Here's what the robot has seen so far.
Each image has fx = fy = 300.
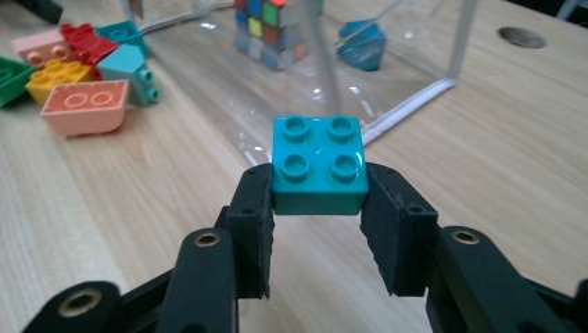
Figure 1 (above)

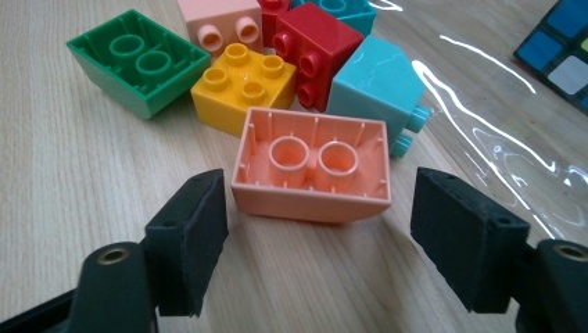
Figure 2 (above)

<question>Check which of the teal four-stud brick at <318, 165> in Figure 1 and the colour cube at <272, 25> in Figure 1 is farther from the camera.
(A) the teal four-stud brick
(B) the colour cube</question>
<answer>B</answer>
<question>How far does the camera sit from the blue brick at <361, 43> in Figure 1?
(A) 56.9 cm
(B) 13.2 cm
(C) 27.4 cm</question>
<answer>C</answer>
